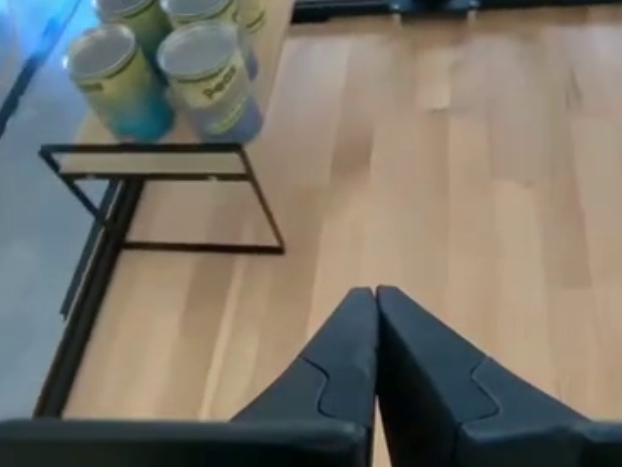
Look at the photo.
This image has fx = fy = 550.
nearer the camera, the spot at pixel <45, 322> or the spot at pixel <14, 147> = the spot at pixel <45, 322>
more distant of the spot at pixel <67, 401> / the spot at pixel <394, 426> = the spot at pixel <67, 401>
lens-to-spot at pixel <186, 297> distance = 615 mm
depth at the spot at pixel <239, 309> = 597 mm
